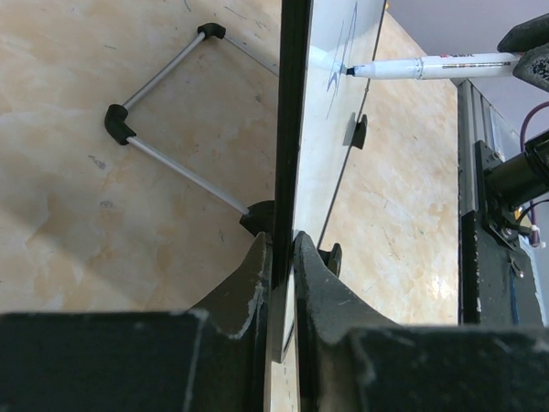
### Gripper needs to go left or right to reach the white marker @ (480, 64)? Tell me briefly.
Aligning the TCP with the white marker @ (480, 64) requires a shift to the right.

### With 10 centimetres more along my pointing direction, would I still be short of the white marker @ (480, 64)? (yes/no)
no

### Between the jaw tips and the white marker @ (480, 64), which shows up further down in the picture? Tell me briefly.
In the picture, the jaw tips appear further down.

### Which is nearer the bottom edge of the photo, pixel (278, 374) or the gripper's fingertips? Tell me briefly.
Pixel (278, 374) is closer to the bottom edge than the gripper's fingertips.

